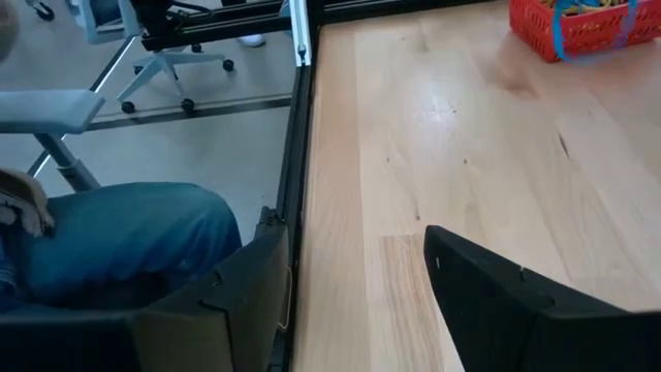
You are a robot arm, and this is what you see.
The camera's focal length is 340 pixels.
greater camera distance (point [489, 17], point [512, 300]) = point [489, 17]
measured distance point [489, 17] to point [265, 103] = 56 in
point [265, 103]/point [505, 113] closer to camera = point [505, 113]
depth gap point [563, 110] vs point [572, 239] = 3 in
